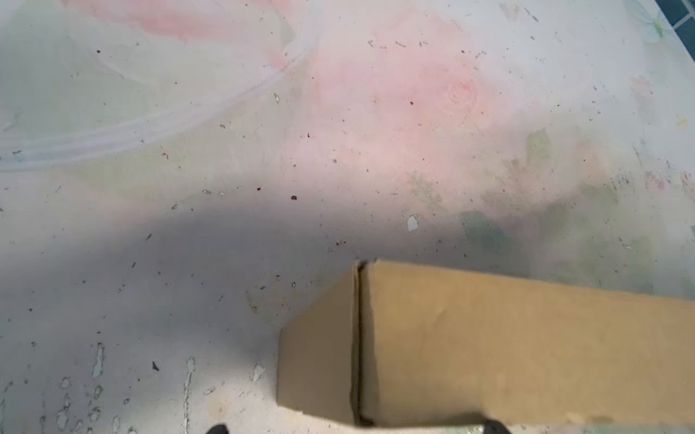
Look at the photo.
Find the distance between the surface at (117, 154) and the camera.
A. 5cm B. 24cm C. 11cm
B.

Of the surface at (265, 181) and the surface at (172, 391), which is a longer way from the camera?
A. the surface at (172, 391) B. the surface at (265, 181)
B.

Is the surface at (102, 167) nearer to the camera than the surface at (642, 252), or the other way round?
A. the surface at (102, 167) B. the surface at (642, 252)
A.

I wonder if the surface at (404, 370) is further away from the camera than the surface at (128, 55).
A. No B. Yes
A.

